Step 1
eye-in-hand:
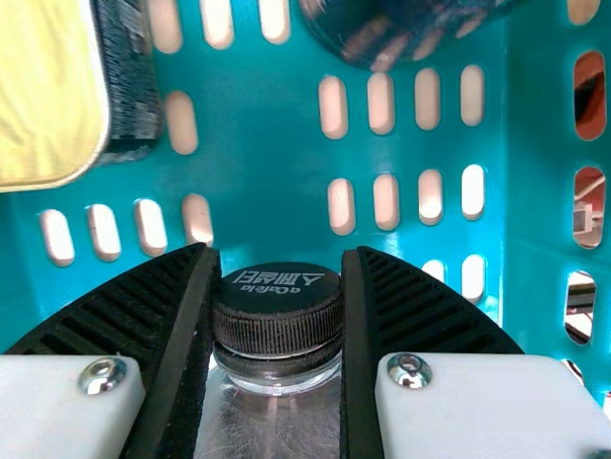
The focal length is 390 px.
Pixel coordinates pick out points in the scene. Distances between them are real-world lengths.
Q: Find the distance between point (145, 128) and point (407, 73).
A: 9.5 cm
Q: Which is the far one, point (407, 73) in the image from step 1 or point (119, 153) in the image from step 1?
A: point (407, 73) in the image from step 1
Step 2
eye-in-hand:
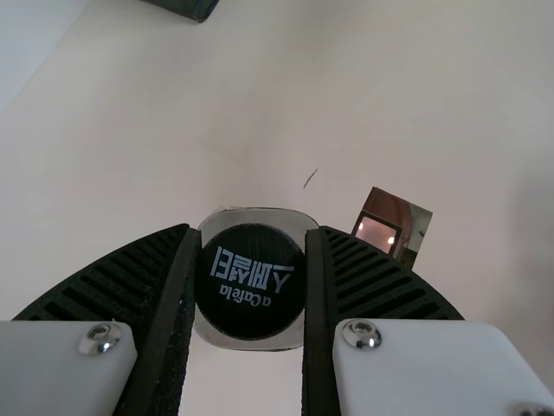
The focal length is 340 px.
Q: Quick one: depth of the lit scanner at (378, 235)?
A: 30.3 cm
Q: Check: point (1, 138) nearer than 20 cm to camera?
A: no
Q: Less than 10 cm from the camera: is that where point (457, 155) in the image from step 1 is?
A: no
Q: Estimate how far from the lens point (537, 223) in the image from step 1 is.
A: 14.0 cm
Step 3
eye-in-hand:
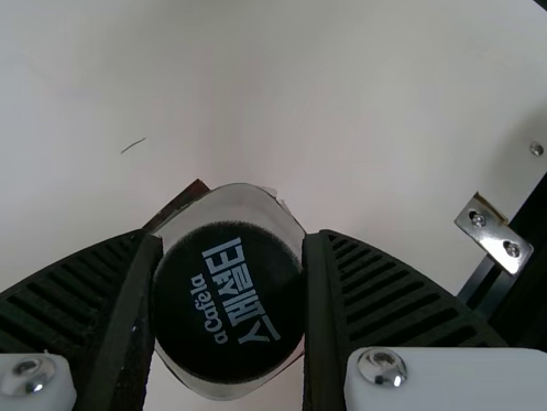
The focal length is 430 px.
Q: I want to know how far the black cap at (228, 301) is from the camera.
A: 10.9 cm
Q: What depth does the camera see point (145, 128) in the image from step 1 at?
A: 11.8 cm
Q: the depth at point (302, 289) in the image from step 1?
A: 11.4 cm
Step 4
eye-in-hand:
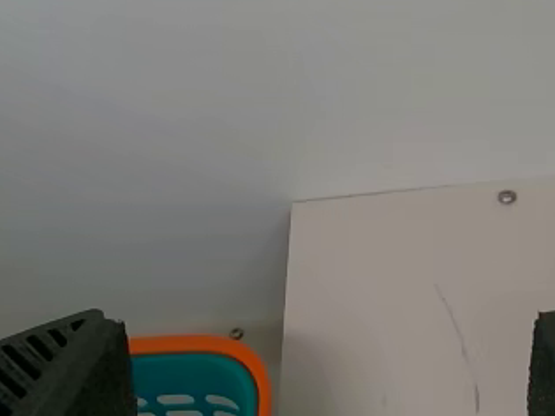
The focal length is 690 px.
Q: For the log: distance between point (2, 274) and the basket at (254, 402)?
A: 35.9 cm
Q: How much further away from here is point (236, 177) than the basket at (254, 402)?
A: 17.0 cm
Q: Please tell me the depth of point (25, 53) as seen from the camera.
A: 48.6 cm
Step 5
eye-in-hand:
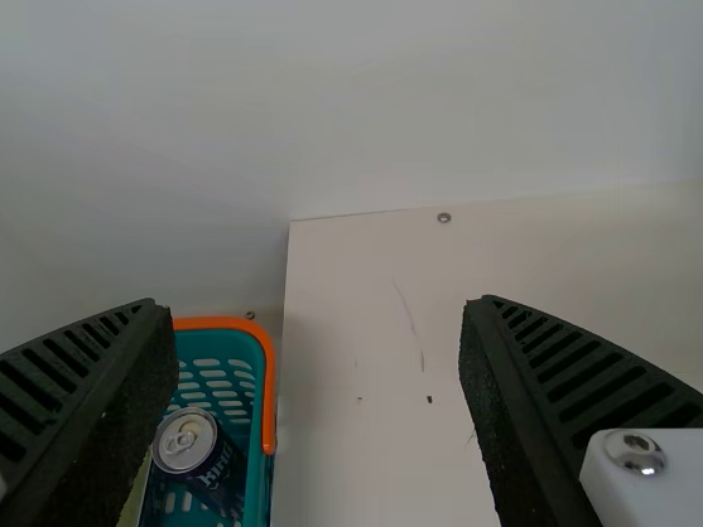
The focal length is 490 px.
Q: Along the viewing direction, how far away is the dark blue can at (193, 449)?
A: 39.0 cm
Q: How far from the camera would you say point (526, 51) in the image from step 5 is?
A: 41.3 cm
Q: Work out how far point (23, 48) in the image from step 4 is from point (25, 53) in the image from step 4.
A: 0.4 cm
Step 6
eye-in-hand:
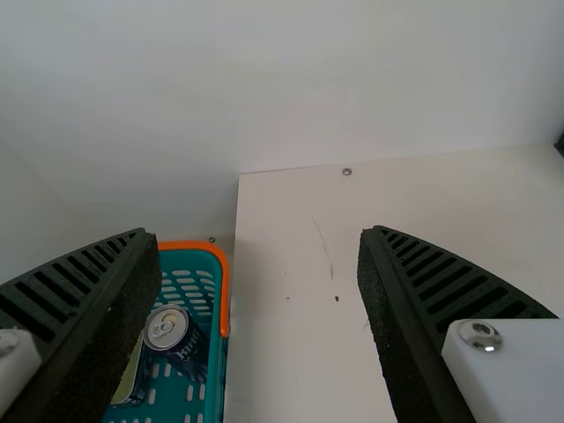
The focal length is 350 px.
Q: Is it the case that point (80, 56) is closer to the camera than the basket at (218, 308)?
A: no
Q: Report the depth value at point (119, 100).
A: 44.8 cm
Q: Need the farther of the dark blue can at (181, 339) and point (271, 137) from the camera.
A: point (271, 137)
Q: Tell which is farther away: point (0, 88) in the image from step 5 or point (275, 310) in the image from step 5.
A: point (275, 310) in the image from step 5
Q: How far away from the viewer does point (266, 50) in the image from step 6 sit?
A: 40.5 cm
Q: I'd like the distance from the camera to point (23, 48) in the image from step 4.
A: 48.4 cm
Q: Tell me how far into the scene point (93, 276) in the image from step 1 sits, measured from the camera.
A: 15.0 cm
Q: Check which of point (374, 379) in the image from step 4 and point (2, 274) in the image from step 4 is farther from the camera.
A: point (2, 274) in the image from step 4
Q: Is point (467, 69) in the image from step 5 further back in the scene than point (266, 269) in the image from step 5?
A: no
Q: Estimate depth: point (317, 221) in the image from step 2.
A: 30.7 cm
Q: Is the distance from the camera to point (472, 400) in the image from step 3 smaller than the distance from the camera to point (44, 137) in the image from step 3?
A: yes
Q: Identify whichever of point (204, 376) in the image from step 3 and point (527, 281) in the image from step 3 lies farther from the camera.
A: point (527, 281) in the image from step 3
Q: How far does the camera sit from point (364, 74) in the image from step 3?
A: 39.6 cm
